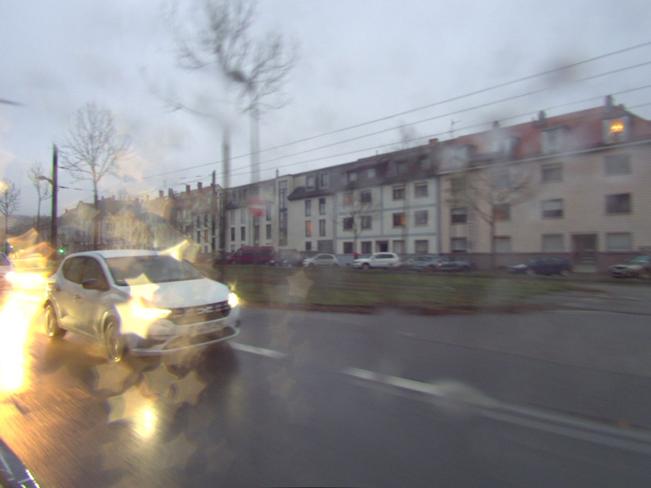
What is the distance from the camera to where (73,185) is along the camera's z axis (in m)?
22.9

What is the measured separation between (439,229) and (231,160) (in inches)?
1354

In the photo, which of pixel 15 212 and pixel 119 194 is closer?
pixel 15 212

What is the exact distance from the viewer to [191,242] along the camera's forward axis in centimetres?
7807

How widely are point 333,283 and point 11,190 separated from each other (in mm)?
39491

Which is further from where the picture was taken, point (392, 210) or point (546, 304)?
point (392, 210)

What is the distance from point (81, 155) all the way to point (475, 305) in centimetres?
2240

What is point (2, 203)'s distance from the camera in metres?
39.1

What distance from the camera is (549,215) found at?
3958 centimetres

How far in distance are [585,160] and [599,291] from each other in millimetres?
25266

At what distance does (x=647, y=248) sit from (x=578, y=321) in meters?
30.3

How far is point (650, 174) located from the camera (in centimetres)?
3100

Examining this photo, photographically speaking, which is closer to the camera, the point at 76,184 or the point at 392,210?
the point at 76,184

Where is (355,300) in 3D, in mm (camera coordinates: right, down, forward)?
(733, 1357, 10014)

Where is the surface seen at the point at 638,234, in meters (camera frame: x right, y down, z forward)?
(23.80, -0.73, 31.45)

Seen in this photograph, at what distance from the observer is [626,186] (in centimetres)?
3195

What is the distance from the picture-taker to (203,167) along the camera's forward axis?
36.9 feet

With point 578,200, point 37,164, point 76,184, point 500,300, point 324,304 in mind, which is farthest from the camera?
point 578,200

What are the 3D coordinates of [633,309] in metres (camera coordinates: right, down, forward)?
(6.84, 1.41, 9.20)

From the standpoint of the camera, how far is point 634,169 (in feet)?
104

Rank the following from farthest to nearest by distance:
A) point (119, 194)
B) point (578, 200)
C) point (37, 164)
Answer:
point (119, 194), point (578, 200), point (37, 164)

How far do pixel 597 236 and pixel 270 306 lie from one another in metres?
34.5

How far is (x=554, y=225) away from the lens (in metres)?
35.4
